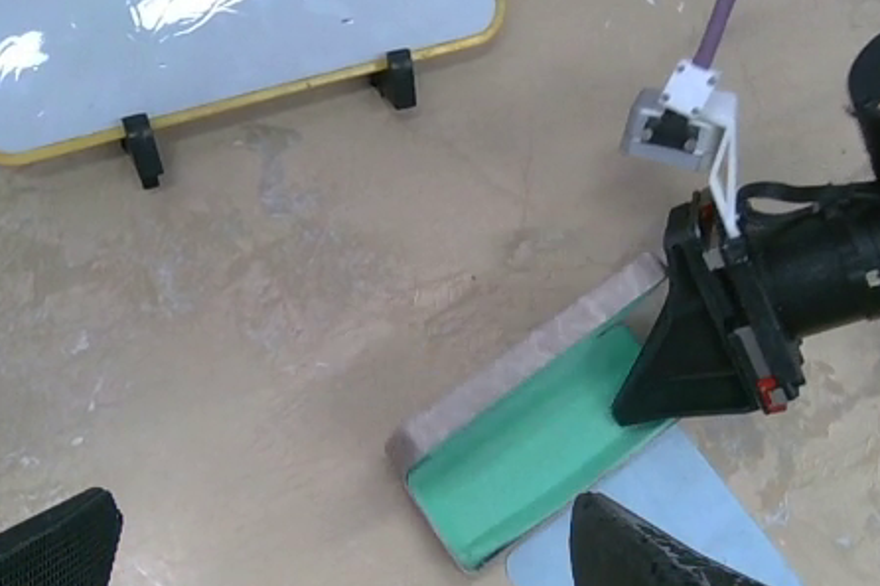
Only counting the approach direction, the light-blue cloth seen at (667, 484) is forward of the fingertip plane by 0.174 m.
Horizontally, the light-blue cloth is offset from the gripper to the right.
